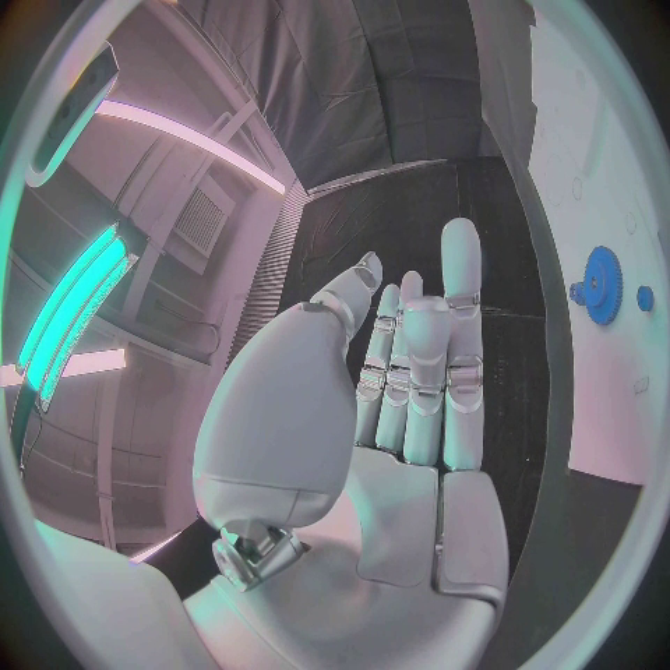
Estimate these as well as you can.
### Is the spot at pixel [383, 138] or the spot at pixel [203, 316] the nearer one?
The spot at pixel [383, 138]

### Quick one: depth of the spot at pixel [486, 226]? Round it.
2 feet

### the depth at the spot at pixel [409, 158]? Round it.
3 feet

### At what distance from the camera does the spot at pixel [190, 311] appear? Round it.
5 feet

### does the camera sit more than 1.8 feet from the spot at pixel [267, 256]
Yes

